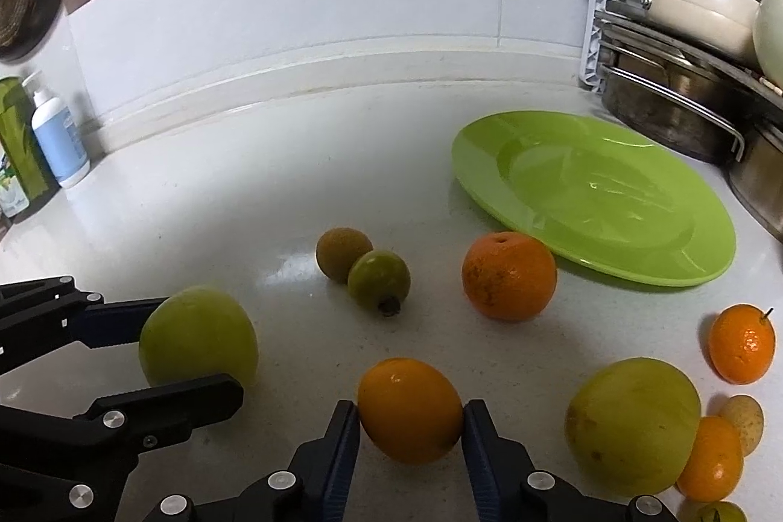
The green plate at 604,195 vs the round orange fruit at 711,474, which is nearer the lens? the round orange fruit
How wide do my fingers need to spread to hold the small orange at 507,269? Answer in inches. 1.6 inches
